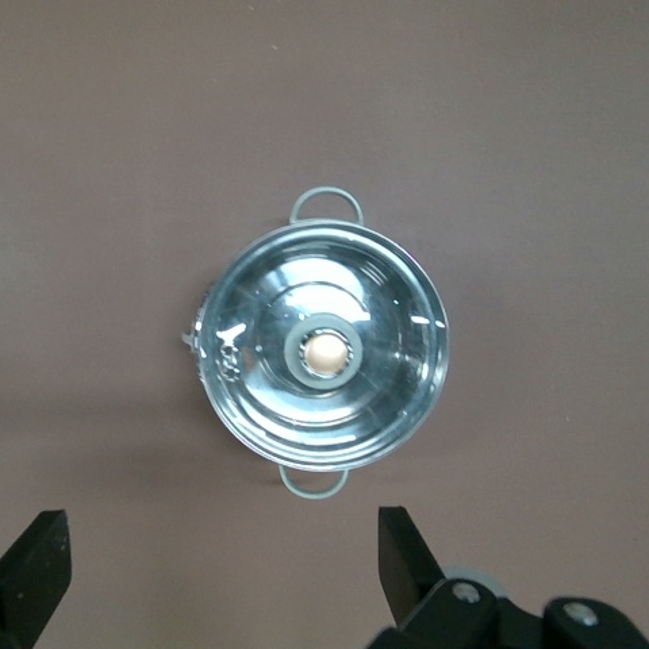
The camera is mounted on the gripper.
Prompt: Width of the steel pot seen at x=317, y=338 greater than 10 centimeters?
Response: yes

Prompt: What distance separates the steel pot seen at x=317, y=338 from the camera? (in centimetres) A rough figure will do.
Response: 45 centimeters

